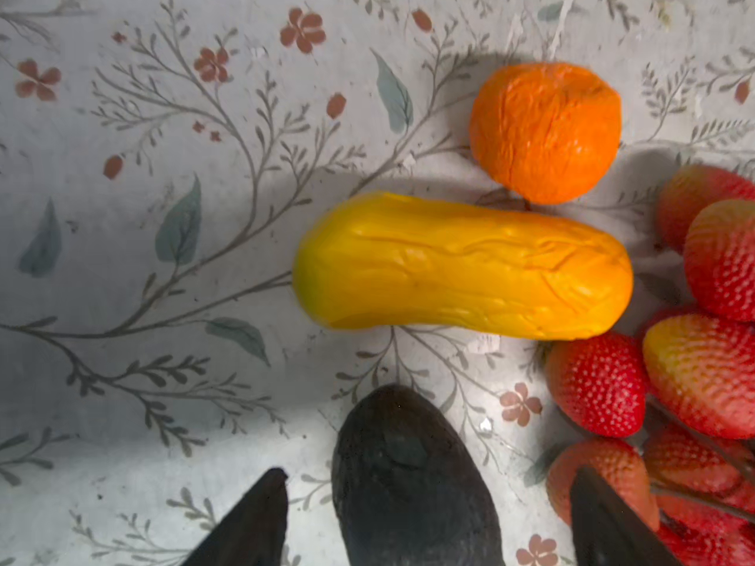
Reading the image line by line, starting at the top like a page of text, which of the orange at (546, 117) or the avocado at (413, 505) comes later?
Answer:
the avocado
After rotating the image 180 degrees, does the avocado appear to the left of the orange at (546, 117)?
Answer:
no
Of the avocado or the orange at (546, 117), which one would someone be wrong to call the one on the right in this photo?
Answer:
the avocado
